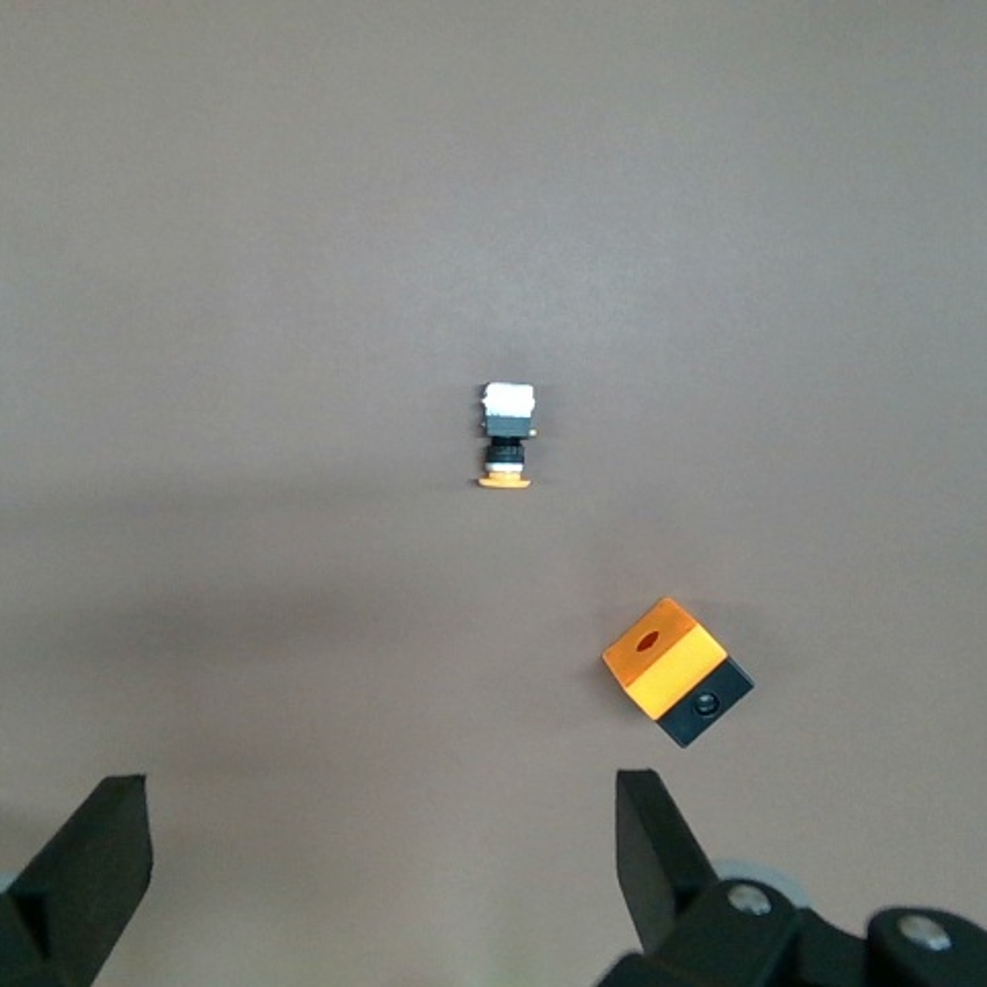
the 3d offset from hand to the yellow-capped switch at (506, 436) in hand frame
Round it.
right by 3 inches / up by 2 inches / forward by 17 inches
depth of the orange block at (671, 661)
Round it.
22 inches
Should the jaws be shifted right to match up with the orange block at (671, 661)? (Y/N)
Y
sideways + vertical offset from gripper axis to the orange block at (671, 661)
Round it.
right by 7 inches / down by 4 inches
